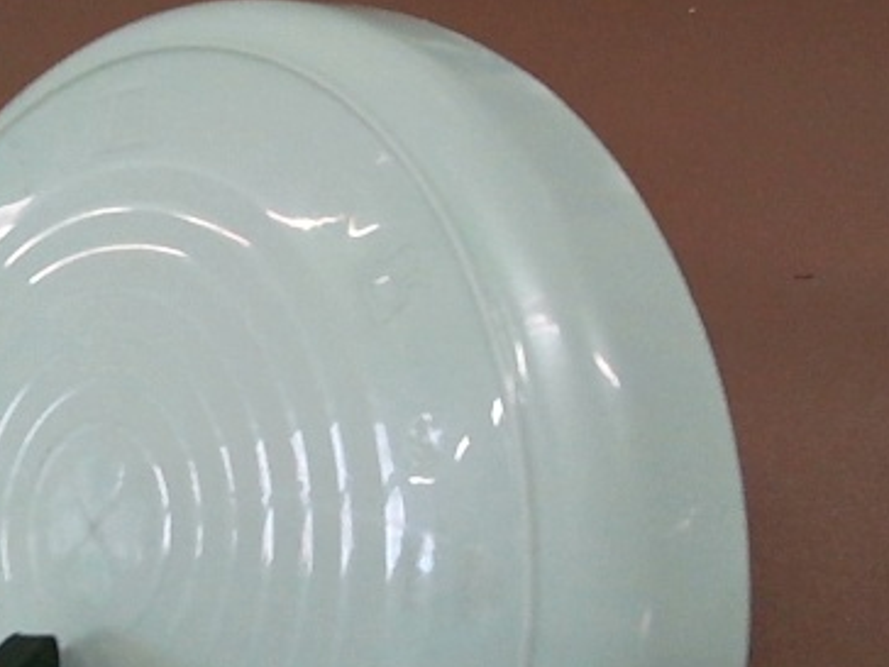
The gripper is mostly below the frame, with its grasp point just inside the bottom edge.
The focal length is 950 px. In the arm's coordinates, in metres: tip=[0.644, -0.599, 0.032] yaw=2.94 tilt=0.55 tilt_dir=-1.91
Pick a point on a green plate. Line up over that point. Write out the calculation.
Green plate: pixel (299, 431)
Where the gripper would land: (343, 654)
Error right in the image ≈ -0.008 m
Error up in the image ≈ 0.022 m
Image right, in the arm's axes = (cos(yaw), sin(yaw)) = (cos(2.94), sin(2.94)) = (-0.980, 0.200)
Image up, in the arm's axes = (-sin(yaw), cos(yaw)) = (-0.200, -0.980)
Move = error right × image right + error up × image up = -0.008 × (-0.980, 0.200) + 0.022 × (-0.200, -0.980) = (0.003, -0.023) m
Target = tip + move = (0.644, -0.599) + (0.003, -0.023) = (0.647, -0.622) m
Length of the move = √(0.003² + (-0.023)²) = 0.023 m
Lined up already (within 0.02 m)? 0.023 ≥ 0.02, so no
